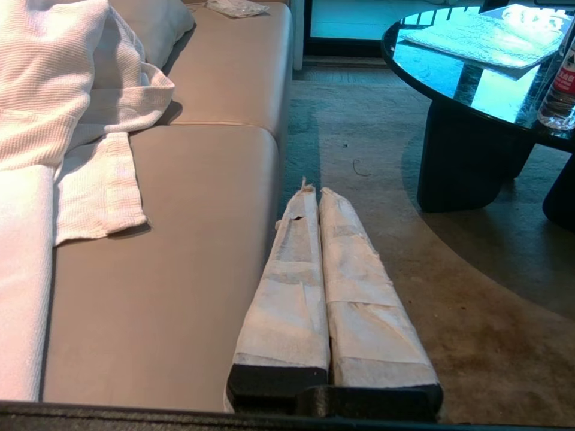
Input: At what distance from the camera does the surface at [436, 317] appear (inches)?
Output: 34.0 inches
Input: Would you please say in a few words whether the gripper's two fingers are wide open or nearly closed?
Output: Nearly closed
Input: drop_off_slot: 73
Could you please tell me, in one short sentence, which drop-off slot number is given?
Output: The drop-off slot is number 73.
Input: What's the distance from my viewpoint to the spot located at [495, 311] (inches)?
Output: 34.6 inches
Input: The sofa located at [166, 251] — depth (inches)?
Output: 16.0 inches
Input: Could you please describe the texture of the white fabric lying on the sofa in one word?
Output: Ribbed
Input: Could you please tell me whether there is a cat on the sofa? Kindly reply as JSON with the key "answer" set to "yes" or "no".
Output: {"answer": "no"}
